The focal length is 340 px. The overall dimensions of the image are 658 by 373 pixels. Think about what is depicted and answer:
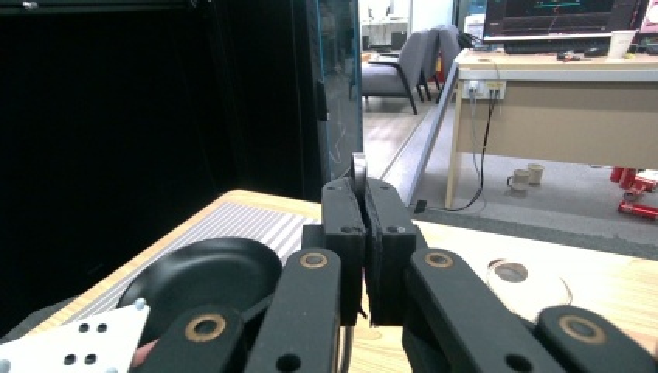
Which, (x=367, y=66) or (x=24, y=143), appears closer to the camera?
(x=24, y=143)

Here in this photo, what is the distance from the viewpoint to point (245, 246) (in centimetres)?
51.8

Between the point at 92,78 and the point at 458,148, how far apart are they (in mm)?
1509

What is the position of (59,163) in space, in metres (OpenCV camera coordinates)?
(-0.823, -0.068, 1.027)

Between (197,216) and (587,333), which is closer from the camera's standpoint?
(587,333)

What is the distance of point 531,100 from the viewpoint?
140.9 cm

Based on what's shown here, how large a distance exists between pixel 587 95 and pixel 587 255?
1.167 meters

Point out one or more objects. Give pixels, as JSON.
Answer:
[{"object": "handle", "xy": [357, 165]}]

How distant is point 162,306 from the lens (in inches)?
17.35

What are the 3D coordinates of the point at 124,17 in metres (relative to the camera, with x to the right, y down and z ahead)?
(-0.677, -0.562, 1.117)

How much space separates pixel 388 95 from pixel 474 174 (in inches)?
62.41

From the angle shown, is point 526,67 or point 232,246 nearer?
point 232,246

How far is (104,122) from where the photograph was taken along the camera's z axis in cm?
112.3

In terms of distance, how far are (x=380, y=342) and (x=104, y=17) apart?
1.251 m

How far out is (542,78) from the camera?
134.9 centimetres

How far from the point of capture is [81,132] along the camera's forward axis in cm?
106.5

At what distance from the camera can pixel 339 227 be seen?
0.081m

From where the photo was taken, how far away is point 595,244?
1474mm
